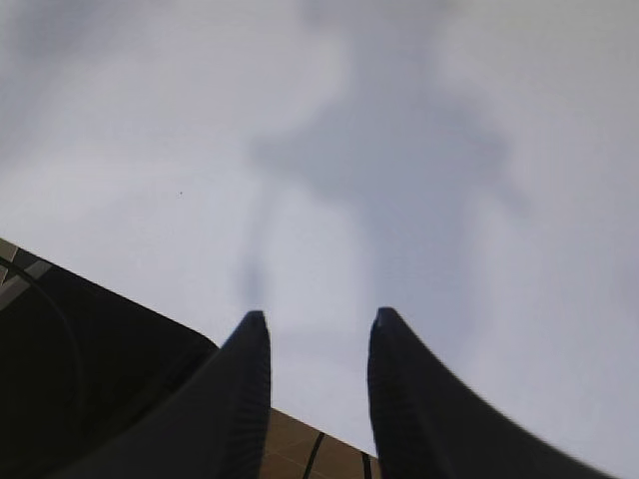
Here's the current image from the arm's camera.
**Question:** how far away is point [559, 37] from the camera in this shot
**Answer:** 338 millimeters.

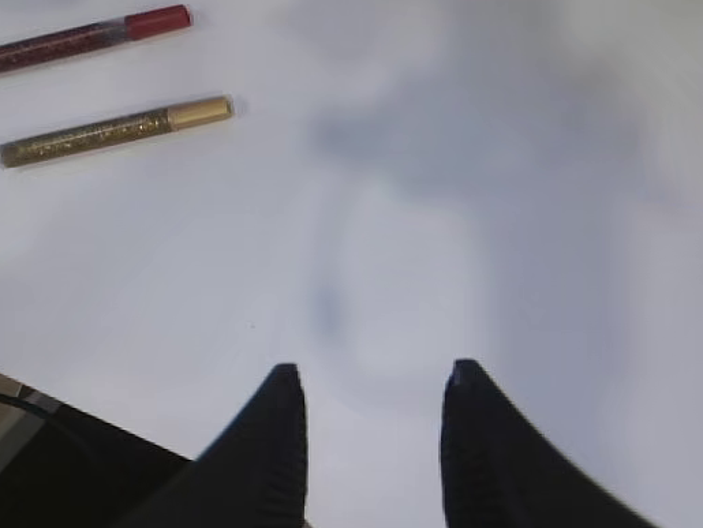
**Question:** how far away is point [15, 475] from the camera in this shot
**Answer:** 694 millimeters.

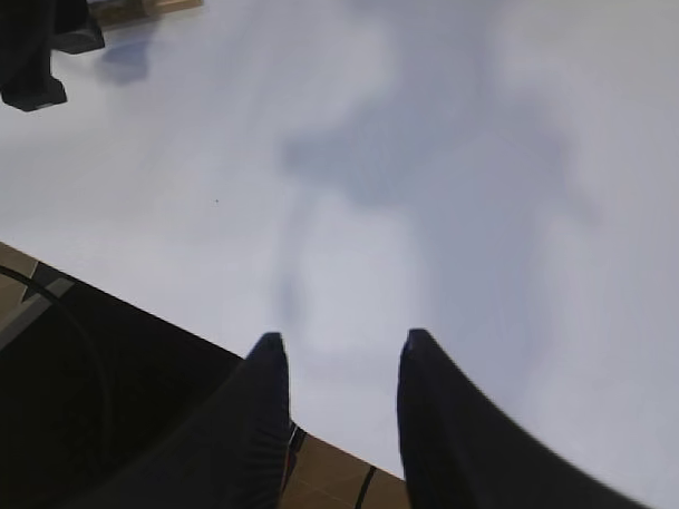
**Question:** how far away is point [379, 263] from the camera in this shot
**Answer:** 337 millimeters.

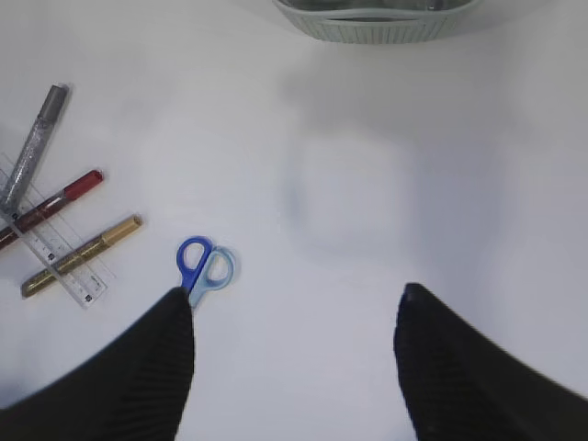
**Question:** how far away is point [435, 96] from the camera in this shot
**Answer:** 353 millimeters.

